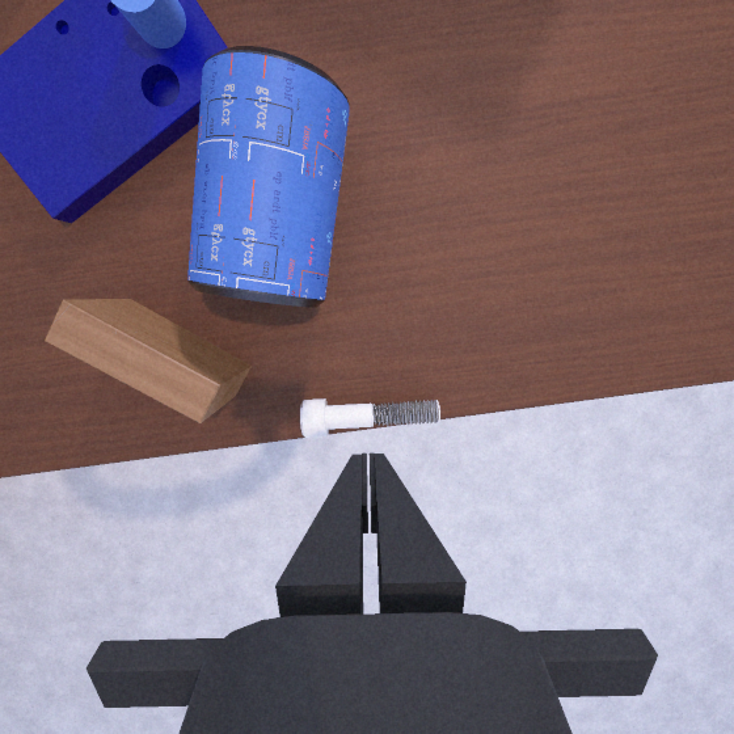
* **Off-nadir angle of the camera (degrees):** 10
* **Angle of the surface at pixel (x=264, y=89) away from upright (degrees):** 87
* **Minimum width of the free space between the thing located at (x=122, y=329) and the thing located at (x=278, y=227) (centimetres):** 3
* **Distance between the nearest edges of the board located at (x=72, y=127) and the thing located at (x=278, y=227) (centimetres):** 1
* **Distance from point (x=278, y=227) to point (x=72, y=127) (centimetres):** 15
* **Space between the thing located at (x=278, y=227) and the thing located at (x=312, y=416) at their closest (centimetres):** 6
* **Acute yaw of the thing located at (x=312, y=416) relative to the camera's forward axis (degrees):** 90
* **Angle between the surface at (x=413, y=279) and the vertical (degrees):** 90
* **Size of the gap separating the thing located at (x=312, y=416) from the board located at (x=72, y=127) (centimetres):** 18
